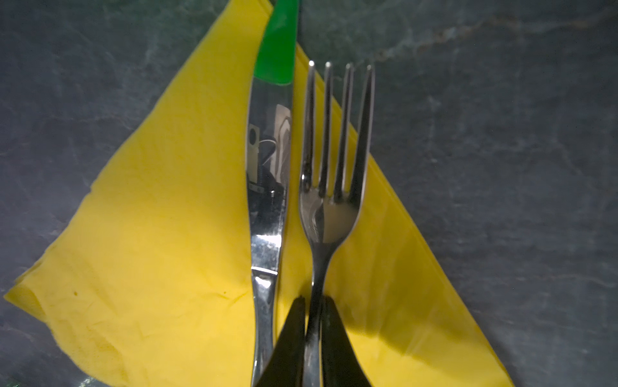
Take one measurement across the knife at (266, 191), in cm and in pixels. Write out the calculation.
Physical size ≈ 1.6 cm
Endpoints: (247, 191), (287, 193)
Apparent size = √((287 − 247)² + (193 − 191)²) = 40 px
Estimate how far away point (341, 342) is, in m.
0.07
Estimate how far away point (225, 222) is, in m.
0.09
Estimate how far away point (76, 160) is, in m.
0.10
